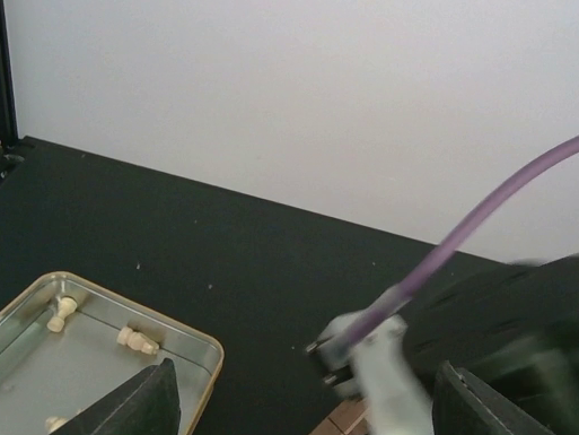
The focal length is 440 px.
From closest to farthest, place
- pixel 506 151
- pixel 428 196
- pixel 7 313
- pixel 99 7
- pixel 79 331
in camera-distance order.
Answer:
pixel 7 313 → pixel 79 331 → pixel 99 7 → pixel 506 151 → pixel 428 196

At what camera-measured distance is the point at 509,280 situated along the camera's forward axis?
0.464 feet

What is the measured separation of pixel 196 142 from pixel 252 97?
11.0cm

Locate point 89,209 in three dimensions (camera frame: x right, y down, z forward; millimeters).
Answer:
(-251, -10, 564)

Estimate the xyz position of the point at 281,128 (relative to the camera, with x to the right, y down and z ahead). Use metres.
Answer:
(-0.011, -0.126, 0.635)

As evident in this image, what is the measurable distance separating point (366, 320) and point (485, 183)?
21.78 inches

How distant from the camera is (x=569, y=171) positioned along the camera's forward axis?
0.658 metres

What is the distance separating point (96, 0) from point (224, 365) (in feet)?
1.477

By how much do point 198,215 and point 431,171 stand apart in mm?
351

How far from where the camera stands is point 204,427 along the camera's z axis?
395mm

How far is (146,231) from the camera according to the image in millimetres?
564

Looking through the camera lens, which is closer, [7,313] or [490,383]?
[490,383]

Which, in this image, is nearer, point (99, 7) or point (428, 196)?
point (99, 7)

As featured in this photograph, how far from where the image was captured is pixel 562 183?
0.673 m

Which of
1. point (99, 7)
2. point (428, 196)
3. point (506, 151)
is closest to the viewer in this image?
point (99, 7)

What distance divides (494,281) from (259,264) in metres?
0.443

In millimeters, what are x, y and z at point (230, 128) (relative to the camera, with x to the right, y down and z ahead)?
(-83, -126, 638)

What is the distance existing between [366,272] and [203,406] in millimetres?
317

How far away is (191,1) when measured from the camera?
538 millimetres

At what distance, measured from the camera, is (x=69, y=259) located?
497 mm

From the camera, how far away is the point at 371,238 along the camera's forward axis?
69.1cm

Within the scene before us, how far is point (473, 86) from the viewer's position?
58.5cm

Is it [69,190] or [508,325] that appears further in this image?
[69,190]
